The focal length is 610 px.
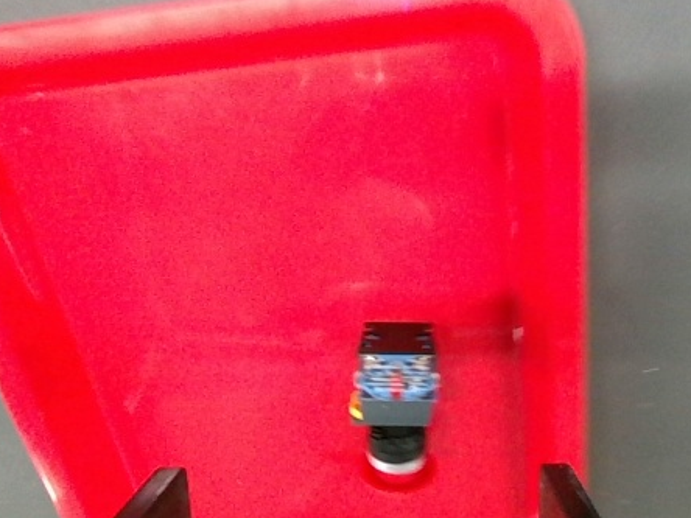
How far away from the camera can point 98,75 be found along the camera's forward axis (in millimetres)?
252

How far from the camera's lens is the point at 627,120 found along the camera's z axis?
0.24 meters

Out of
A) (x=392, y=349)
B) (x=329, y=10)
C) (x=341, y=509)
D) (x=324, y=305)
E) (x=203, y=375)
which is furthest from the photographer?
(x=341, y=509)

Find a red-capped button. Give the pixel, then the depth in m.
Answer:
(397, 392), 0.266 m

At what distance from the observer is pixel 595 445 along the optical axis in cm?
30.2

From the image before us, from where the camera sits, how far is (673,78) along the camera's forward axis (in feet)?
0.75

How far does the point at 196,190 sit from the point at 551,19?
16.0cm

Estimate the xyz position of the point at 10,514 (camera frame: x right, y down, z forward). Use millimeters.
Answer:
(-193, 148, 362)

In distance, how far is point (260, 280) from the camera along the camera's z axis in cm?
28.5

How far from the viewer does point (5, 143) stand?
272 mm

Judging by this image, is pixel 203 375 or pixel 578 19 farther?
pixel 203 375

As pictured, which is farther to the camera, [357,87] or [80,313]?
[80,313]

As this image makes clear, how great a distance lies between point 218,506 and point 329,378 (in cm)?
11.1

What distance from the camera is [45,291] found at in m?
0.30

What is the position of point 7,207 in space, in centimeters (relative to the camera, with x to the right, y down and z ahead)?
(-14.8, -2.2, 27.9)

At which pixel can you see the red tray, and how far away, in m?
(215, 178), 0.268 m

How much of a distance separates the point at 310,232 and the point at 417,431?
105mm

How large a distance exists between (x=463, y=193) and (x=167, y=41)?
0.13m

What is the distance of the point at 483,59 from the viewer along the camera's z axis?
234 mm
